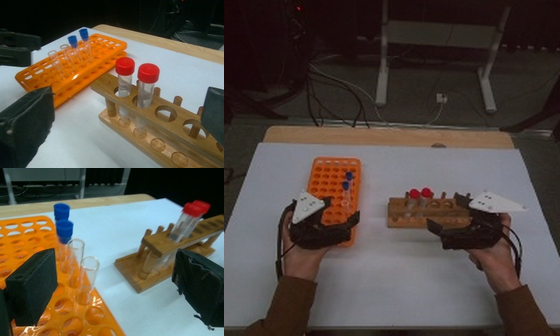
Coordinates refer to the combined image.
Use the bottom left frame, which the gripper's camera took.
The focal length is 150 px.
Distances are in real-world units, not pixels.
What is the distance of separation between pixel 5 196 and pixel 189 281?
203.5 cm

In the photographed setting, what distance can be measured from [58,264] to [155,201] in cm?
48.6

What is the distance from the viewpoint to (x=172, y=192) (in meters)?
1.173

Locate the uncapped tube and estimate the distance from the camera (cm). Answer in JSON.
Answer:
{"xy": [88, 273], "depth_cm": 11.8}

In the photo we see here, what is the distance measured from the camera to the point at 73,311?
14.6cm

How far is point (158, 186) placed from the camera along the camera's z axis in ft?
4.175

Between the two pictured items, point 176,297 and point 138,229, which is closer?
point 176,297

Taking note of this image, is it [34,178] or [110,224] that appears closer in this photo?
[110,224]

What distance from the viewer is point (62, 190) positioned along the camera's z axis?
1993 millimetres

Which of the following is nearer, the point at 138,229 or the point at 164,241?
the point at 164,241

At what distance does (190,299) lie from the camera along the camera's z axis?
8.0 centimetres

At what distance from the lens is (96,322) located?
14.8 cm

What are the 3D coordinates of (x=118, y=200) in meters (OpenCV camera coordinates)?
(0.021, -0.187, 0.555)

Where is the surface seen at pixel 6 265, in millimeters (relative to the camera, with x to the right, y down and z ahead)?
(-122, 16, 165)

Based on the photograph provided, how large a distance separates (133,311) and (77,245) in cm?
13.2

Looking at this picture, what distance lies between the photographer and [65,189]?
203.0 centimetres

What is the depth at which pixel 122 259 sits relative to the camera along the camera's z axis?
10.47 inches

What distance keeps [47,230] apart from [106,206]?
25.2 cm
